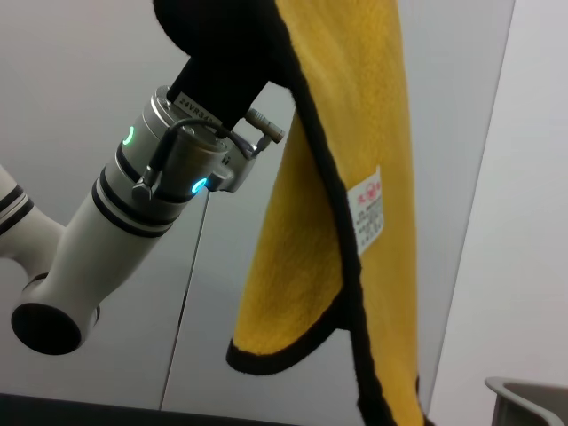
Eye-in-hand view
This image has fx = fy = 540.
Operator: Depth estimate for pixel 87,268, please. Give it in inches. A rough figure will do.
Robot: 14
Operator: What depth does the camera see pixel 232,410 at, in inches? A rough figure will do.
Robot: 28
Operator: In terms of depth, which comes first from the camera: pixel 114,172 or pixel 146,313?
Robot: pixel 114,172
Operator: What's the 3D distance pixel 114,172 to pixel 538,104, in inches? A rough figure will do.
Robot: 24
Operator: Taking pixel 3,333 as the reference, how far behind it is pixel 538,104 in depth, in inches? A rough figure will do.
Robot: 4
